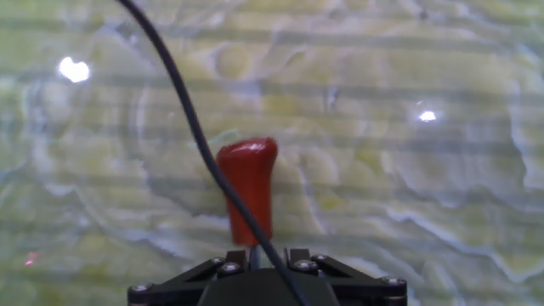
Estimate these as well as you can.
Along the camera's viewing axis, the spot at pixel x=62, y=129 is 0.320 m out.
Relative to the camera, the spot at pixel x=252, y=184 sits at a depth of 0.238 m.
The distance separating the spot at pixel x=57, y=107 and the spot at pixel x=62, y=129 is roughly 0.019 m.
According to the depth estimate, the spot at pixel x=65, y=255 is 0.325 m from the camera.
